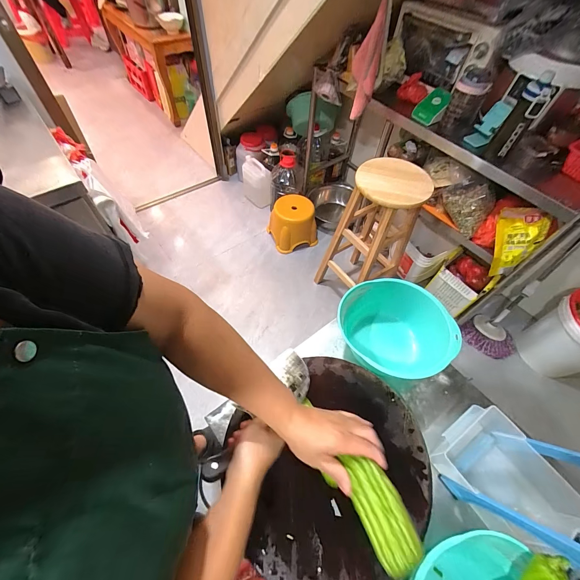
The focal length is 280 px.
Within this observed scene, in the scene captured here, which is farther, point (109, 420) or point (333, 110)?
point (333, 110)

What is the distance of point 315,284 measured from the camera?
5.110 feet

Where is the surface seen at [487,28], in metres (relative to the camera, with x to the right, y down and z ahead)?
(0.676, -0.893, 0.972)

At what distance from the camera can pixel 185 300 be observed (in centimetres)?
35.2

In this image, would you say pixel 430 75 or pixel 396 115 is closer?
pixel 430 75

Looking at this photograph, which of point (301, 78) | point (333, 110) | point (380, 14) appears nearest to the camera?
point (380, 14)

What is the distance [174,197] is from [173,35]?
4.114ft

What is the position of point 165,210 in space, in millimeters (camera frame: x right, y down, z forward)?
(-801, -507, 1826)

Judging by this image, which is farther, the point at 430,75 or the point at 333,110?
the point at 333,110

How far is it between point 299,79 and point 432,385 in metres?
1.560

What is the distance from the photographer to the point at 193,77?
2075 millimetres

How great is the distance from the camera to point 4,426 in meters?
0.162

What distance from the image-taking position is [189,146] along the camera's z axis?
225.1 centimetres

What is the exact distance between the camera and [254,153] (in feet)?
5.928

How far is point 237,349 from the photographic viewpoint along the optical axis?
0.373 metres

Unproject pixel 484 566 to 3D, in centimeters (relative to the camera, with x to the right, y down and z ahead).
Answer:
(28.9, 41.0, 42.2)

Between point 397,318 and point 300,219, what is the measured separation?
1.058m

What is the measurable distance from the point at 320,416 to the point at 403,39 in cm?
137.2

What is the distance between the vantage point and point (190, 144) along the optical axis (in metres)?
2.312

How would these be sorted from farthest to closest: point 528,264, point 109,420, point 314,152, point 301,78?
point 314,152 → point 301,78 → point 528,264 → point 109,420

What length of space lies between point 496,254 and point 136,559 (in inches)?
48.14

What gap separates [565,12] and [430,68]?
401 mm

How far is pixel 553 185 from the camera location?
96.4 centimetres
